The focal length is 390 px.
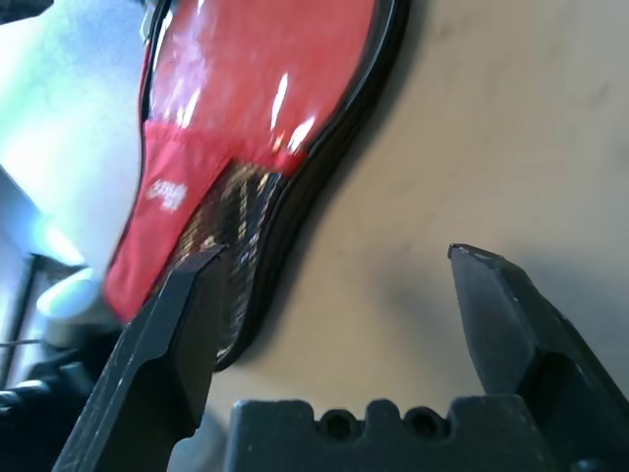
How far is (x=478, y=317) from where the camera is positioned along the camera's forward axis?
0.10m

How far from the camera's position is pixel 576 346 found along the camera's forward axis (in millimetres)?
75

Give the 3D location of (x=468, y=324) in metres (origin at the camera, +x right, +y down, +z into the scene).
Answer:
(0.046, 0.025, 0.111)

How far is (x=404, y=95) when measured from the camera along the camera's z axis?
0.17 metres

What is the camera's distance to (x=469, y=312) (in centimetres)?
11.0

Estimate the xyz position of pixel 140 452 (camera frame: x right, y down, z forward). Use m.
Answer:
(-0.031, 0.040, 0.070)

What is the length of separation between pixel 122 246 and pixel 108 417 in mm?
192

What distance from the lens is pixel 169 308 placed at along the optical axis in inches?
3.43

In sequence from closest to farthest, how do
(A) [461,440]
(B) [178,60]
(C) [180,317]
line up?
(A) [461,440] < (C) [180,317] < (B) [178,60]

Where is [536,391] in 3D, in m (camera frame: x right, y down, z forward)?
(0.048, 0.033, 0.082)

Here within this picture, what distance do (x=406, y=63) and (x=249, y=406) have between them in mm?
165

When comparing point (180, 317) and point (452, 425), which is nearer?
point (452, 425)

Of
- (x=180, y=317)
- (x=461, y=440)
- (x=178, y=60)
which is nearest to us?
(x=461, y=440)

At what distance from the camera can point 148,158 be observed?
24.0 centimetres

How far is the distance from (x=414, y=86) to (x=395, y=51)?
0.080 ft

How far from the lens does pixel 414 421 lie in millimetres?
62

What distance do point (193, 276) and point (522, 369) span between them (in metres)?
0.08

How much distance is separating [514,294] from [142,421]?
3.29 inches

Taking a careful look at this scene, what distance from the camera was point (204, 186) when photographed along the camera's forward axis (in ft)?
0.68

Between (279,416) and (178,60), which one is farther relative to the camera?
(178,60)

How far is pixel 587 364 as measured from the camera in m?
0.07

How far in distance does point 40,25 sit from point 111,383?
0.46m

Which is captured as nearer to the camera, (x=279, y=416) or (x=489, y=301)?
(x=279, y=416)
